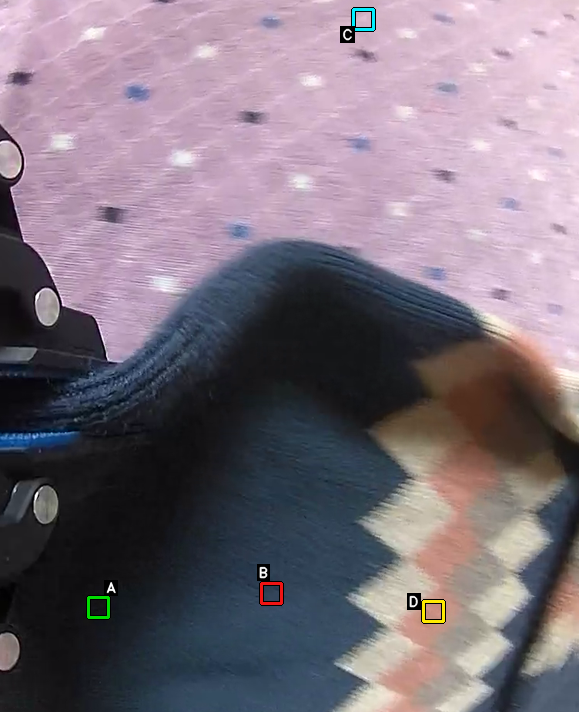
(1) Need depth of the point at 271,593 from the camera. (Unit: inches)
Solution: 8
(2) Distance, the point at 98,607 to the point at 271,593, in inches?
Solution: 3
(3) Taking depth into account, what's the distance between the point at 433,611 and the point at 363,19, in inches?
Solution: 13
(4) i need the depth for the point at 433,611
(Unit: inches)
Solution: 9
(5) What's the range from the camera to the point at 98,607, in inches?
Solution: 7
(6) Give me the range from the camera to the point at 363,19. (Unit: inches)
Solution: 8
